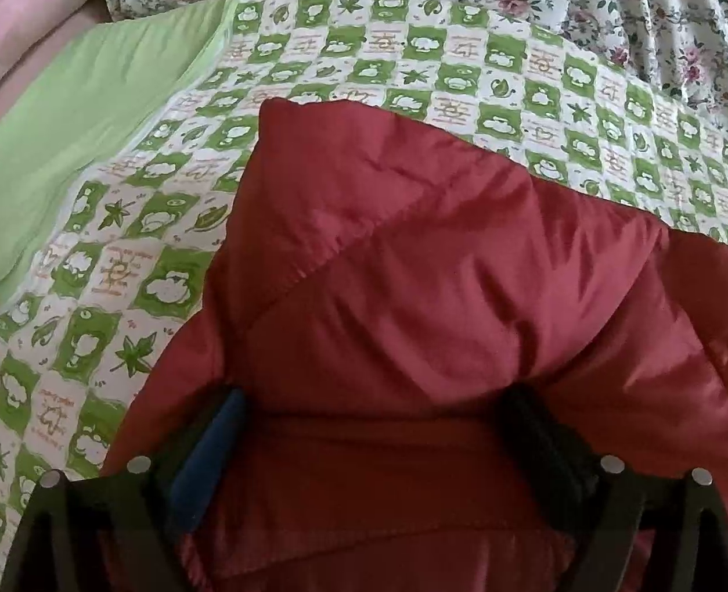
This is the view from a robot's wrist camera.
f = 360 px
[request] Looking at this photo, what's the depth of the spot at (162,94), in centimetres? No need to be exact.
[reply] Somewhere near 29 cm.
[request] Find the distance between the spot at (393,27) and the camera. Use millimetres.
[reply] Around 284 mm.
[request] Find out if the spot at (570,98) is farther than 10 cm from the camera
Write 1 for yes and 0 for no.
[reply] 1
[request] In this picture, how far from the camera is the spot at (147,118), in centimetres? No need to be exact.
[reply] Its depth is about 27 cm.
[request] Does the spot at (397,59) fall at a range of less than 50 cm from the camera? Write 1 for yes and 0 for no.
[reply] 1
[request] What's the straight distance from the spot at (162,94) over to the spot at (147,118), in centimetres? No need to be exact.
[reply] approx 4 cm
